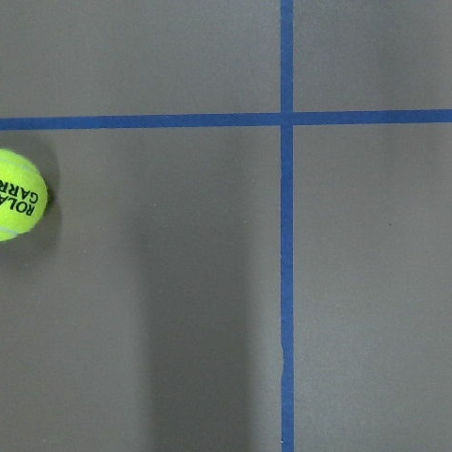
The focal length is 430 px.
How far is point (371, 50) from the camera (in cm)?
34.1
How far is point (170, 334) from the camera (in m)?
0.36
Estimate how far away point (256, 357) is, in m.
0.35
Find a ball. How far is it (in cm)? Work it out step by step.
Position in the image: (17, 184)
Edge pixels: (18, 154), (18, 234)
Span in the image = 234 - 154 = 80 px
Actual span ≈ 5.9 cm
Distance from the camera = focal length * actual span / span in the image = 430 * 5.9 / 80 = 31.7 cm
